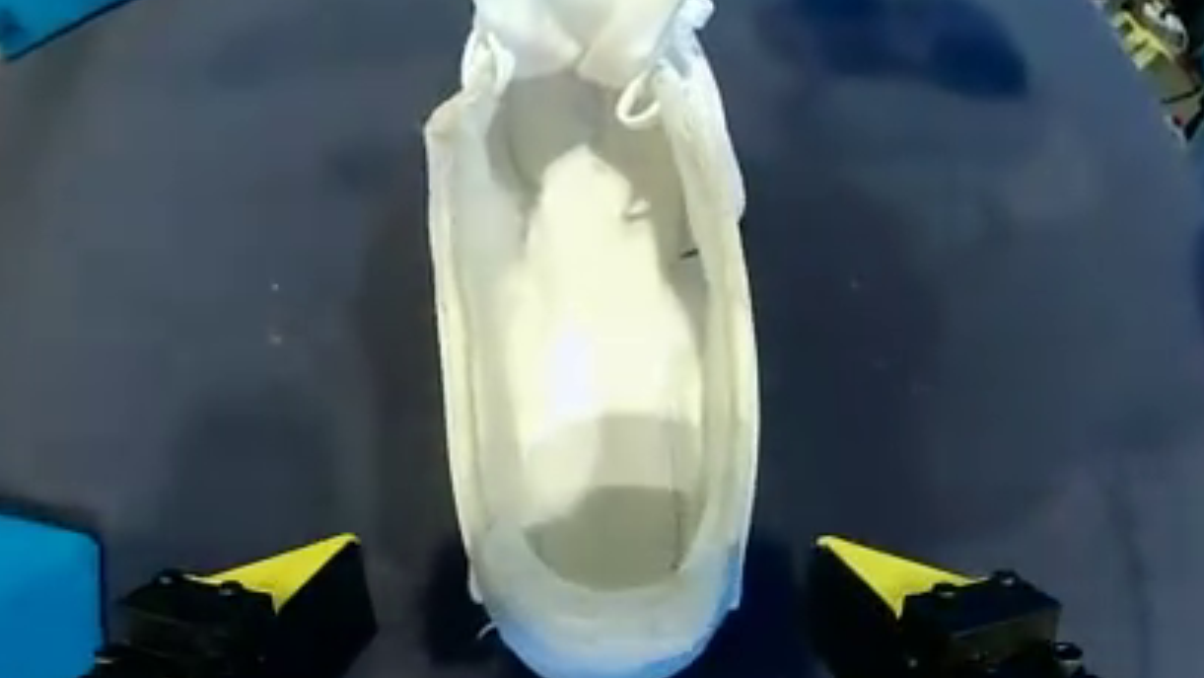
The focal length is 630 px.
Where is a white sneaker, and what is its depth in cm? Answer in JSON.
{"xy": [584, 330], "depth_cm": 22.2}
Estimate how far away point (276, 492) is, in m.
0.22
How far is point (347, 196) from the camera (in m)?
0.27
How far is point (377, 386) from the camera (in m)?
0.23
